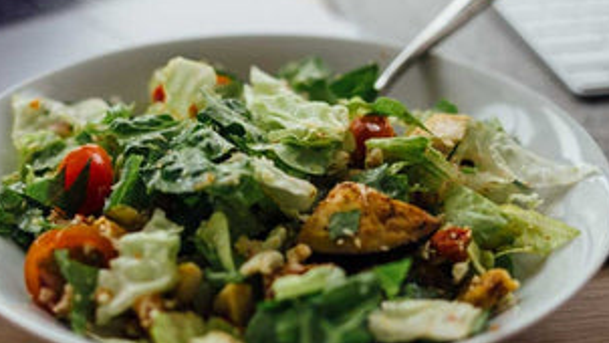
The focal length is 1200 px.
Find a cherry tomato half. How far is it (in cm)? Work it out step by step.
Pixel: (73, 245)
Edge pixels: (25, 275), (103, 237)
Size in the image = √((103 − 25)² + (275 − 237)²) = 87 px
Physical size ≈ 2.7 cm
Depth = focal length × physical size / size in the image = 1200 × 2.7 / 87 = 37.2 cm
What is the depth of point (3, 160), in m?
0.43
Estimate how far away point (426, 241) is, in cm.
38.0
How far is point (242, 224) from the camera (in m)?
0.38
